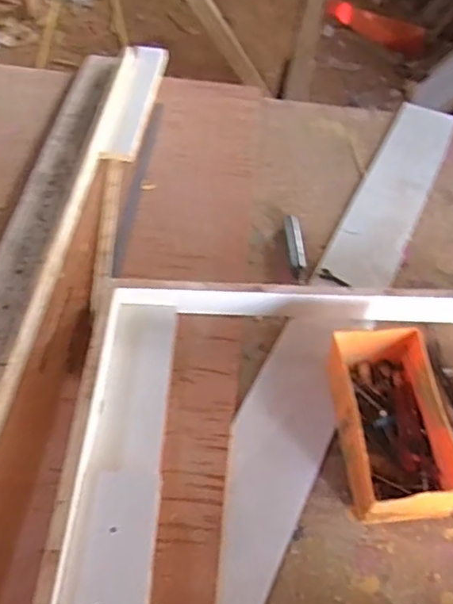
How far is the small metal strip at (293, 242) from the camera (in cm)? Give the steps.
Edge pixels: (290, 214), (299, 269)
Physical size ≈ 9.2 cm
Apparent size = √((299 - 290)² + (269 - 214)²) = 56 px
Focal length ≈ 600 px
Depth = focal length × physical size / apparent size = 600 × 9.2 / 56 = 98.6 cm
